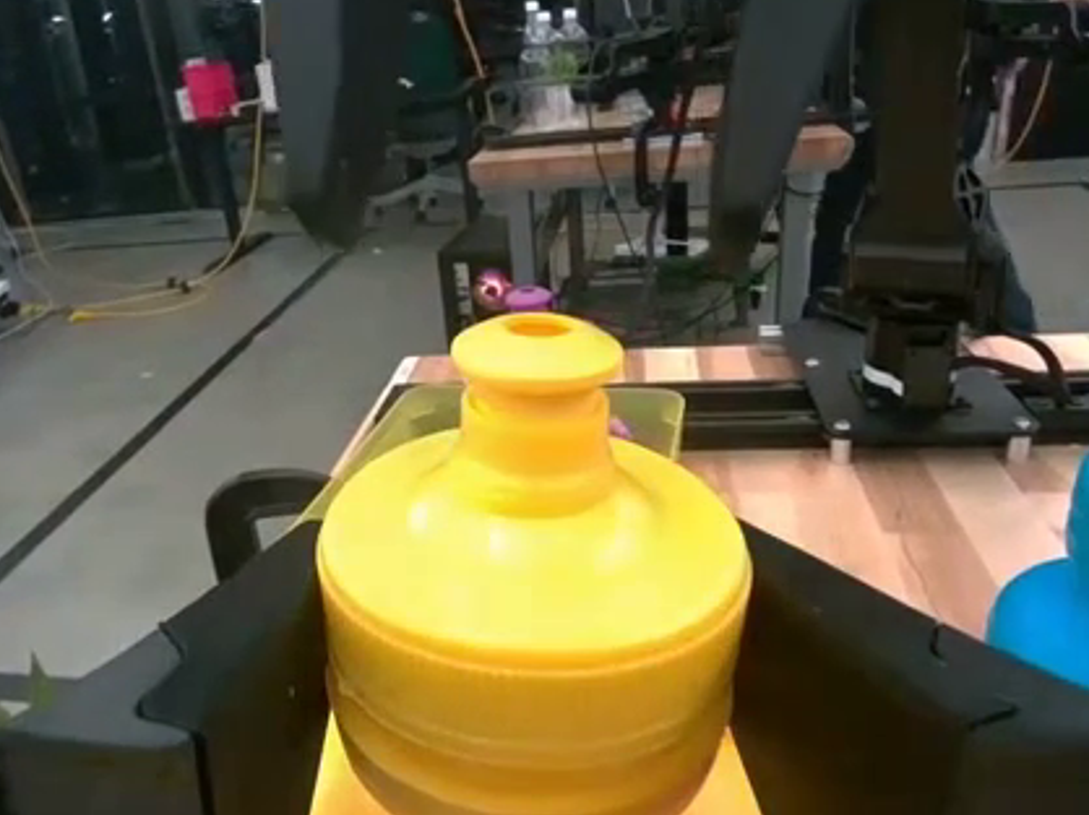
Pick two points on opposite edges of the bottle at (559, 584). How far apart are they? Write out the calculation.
Physical span ≈ 4.2 cm
Edges: (321, 584), (751, 584)
Span in the image = 751 - 321 = 430 px
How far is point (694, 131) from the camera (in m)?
1.70
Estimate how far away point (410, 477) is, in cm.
8.8
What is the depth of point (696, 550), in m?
0.08
